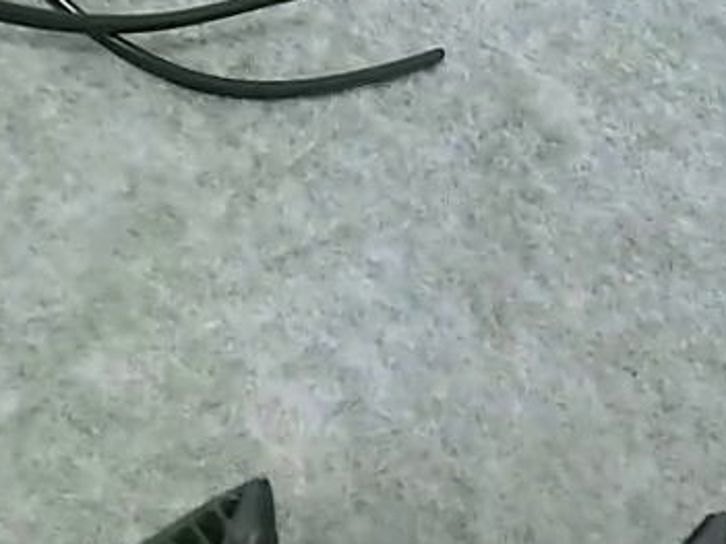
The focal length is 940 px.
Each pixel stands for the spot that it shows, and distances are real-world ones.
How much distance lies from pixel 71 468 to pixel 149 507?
0.016 meters

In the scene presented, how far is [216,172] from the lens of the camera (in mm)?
213

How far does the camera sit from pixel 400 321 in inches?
8.33

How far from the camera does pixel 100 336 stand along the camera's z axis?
186 mm

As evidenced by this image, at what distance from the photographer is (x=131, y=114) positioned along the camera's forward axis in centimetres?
21.3

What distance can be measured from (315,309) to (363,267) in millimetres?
17

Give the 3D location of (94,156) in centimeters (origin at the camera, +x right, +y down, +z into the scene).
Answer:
(-5.8, -2.5, 20.5)

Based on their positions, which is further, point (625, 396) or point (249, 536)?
point (625, 396)

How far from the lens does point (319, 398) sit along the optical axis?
0.645ft

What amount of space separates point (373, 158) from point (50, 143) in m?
0.075

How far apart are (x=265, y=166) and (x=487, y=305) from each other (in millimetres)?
61

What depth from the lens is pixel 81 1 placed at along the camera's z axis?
222 mm

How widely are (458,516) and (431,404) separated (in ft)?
0.082

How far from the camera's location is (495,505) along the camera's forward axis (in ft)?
0.652

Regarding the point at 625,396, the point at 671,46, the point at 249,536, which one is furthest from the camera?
the point at 671,46

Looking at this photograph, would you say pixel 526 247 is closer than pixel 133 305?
No

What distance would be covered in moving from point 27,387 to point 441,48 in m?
0.140

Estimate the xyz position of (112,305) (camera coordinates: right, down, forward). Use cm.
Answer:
(-5.1, 0.7, 19.0)

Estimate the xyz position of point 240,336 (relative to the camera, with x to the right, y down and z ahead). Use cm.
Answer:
(-2.6, 1.4, 19.7)

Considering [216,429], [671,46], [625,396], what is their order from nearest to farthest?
[216,429] → [625,396] → [671,46]

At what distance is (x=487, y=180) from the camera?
23.9cm

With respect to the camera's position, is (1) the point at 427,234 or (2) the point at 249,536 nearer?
(2) the point at 249,536

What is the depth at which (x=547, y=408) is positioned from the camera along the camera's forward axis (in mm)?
215
